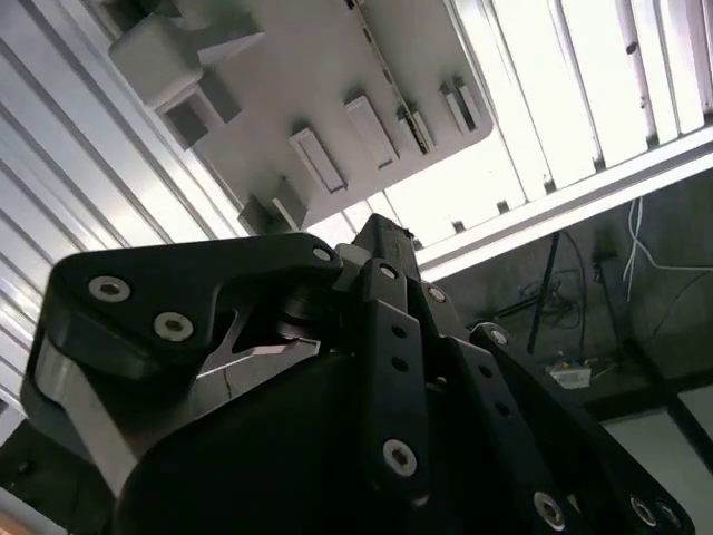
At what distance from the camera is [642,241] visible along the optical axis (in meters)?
1.300

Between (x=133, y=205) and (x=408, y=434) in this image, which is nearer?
(x=408, y=434)

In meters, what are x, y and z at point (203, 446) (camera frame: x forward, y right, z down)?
(0.062, -0.021, 0.026)

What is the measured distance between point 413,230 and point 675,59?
0.732 ft

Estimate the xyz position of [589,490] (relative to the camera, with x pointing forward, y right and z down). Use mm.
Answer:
(87, 47, 45)

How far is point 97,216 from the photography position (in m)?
0.394

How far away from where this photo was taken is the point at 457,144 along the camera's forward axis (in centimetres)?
33.8

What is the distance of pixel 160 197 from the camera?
1.251ft

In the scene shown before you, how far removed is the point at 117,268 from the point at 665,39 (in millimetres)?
374

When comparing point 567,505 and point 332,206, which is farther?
point 332,206

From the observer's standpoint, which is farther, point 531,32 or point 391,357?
point 531,32

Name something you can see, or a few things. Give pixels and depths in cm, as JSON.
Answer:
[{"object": "tray", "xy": [335, 100], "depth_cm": 32.4}]

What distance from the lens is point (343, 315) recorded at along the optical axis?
115 mm

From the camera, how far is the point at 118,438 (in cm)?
6.6

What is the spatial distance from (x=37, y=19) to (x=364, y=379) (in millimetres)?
380

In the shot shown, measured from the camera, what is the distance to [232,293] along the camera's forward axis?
95 millimetres

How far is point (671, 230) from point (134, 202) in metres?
1.431

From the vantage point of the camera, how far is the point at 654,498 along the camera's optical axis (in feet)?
0.277
